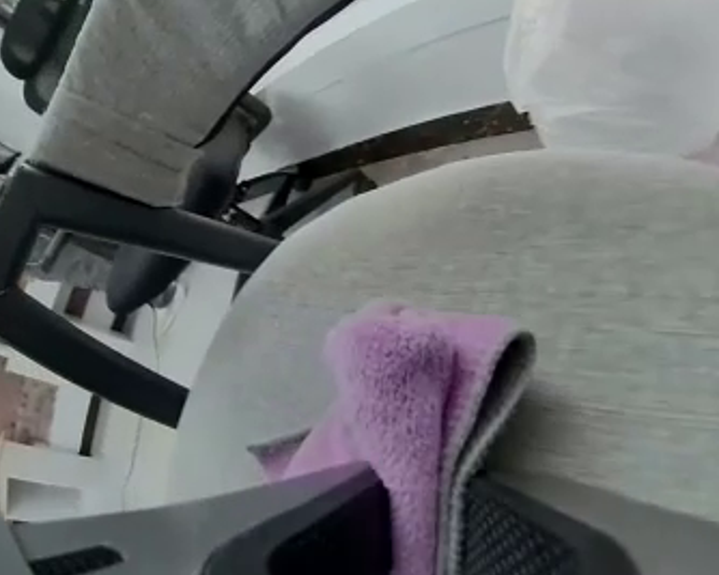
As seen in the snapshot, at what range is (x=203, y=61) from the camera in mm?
210

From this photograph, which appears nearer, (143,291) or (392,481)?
(392,481)

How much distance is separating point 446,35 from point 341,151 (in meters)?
0.558

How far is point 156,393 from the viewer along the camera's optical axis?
0.271 metres

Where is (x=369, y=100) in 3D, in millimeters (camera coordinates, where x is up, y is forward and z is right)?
(541, 882, 13)

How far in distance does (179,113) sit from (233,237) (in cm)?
12.0

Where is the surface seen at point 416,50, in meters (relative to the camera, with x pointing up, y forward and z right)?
(0.585, 0.700, 0.118)

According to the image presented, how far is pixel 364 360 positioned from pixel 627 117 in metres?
0.369

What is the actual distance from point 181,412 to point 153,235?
0.516ft

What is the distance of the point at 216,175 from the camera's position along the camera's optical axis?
590mm

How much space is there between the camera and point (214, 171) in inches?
23.23

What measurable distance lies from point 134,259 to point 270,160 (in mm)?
722

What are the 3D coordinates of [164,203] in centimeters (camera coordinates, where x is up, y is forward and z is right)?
(7.1, 26.3, -16.6)

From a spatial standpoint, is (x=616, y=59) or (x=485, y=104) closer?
(x=616, y=59)

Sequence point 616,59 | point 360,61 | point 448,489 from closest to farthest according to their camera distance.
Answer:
point 448,489 → point 616,59 → point 360,61

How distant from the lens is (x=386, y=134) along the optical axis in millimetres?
980

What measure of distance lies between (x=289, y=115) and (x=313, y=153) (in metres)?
0.167

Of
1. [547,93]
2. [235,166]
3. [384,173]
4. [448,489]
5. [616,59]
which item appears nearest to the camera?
[448,489]

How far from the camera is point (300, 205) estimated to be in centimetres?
101.2

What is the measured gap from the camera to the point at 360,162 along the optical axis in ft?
3.721

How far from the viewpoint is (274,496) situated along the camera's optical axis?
0.076m

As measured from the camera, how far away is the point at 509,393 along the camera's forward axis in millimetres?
91
